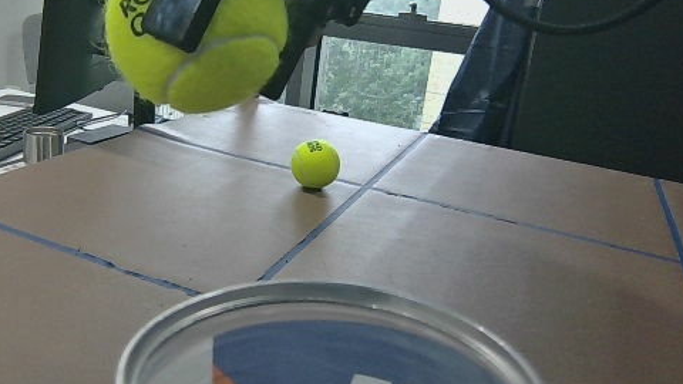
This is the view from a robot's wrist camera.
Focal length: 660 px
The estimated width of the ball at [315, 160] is 65 millimetres.
